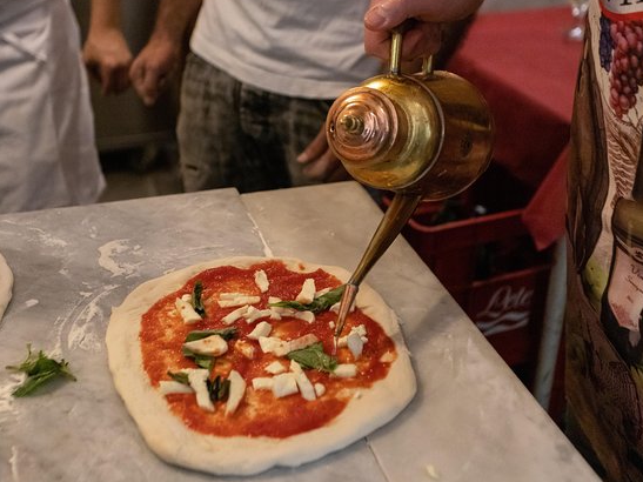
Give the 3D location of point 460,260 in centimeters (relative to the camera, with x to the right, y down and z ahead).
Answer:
(30, 4, 163)

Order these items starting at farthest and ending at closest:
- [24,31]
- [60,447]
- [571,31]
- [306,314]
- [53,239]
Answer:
[571,31] → [24,31] → [53,239] → [306,314] → [60,447]

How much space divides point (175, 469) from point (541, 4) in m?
2.44

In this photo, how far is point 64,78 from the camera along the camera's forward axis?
1774 millimetres

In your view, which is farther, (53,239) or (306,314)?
(53,239)

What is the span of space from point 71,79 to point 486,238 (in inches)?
41.6

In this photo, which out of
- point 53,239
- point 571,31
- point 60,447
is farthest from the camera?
point 571,31

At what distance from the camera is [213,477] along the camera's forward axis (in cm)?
80

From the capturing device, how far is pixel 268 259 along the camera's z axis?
116cm

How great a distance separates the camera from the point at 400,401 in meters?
0.89

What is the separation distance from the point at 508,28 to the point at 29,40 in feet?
4.50

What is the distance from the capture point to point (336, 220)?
4.32ft

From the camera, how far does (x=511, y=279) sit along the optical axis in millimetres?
1684

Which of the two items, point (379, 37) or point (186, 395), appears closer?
point (186, 395)

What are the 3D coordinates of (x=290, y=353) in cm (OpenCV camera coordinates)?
(-4, 14, 95)

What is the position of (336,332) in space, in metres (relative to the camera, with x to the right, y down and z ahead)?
(0.02, 0.12, 0.99)

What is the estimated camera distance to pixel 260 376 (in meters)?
0.92

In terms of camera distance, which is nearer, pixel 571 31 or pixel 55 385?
pixel 55 385

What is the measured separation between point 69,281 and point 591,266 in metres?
0.74

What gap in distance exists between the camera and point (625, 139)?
862 millimetres

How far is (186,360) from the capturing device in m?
0.95

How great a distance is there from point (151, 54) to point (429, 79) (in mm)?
1018

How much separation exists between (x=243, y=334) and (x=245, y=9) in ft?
2.72
